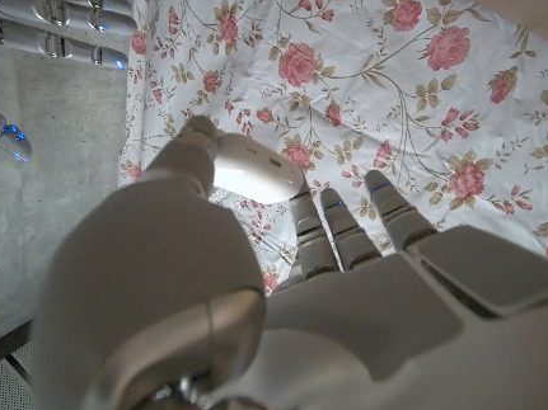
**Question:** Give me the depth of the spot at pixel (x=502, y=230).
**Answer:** I'd estimate 0.493 m.

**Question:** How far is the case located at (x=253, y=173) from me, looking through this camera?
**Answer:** That's 0.146 m.

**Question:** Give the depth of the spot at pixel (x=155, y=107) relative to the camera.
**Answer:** That's 0.837 m.

